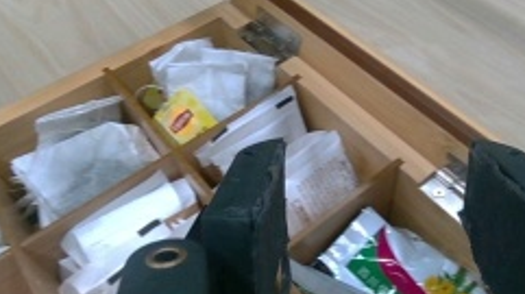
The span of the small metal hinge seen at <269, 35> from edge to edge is 20 millimetres.
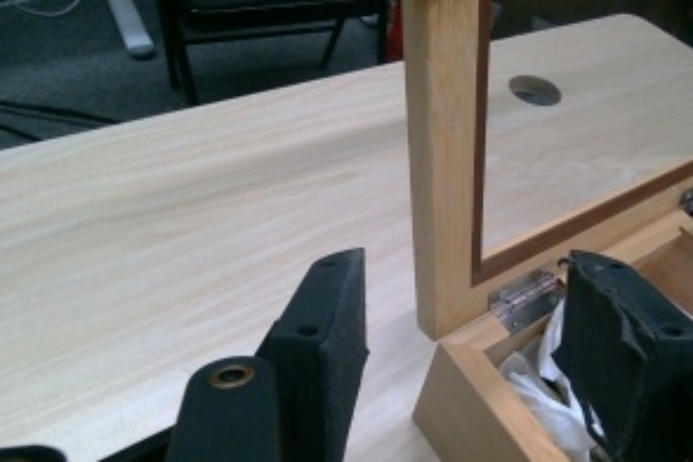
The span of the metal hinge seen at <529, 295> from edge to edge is 19 millimetres.
